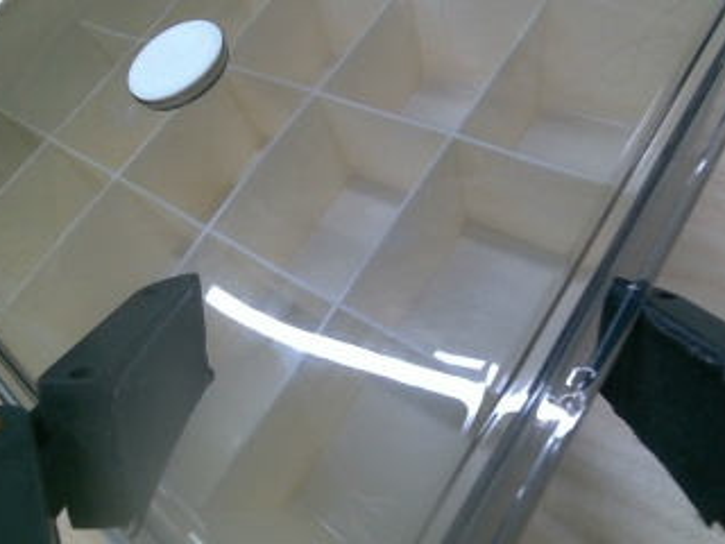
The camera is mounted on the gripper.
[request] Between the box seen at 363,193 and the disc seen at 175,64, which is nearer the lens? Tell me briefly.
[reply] The disc is nearer.
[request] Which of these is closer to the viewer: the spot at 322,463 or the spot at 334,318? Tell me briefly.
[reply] The spot at 334,318 is nearer.
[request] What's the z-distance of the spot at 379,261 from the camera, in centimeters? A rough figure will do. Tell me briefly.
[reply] Around 15 centimetres.
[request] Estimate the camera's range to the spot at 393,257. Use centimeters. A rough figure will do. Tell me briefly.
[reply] Approximately 15 centimetres.
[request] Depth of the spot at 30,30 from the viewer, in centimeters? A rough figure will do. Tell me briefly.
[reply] The camera is 23 centimetres from the spot at 30,30.
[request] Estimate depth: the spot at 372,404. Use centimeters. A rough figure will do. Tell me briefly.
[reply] It's 17 centimetres away.
